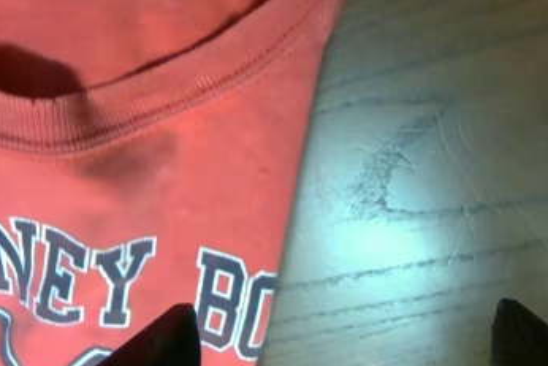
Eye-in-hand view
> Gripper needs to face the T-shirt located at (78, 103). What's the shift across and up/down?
left by 9.0 centimeters and up by 1.5 centimeters
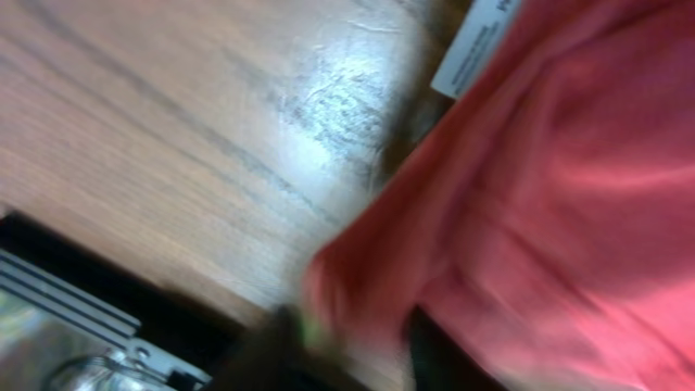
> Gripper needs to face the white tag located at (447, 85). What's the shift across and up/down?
right by 3.0 centimeters and up by 5.6 centimeters
